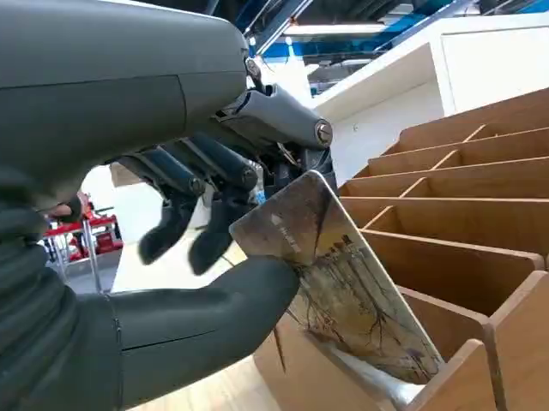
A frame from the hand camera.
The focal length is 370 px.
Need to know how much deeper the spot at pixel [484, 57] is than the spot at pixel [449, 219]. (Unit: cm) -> 23.8
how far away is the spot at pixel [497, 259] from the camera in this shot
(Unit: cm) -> 9.7
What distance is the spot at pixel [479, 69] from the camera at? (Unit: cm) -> 37.7
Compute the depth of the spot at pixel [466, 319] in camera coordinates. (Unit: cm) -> 8.6
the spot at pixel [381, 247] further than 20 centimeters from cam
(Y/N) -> N
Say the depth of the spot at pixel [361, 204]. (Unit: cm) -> 21.1
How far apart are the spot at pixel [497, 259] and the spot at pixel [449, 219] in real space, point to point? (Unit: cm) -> 4.7
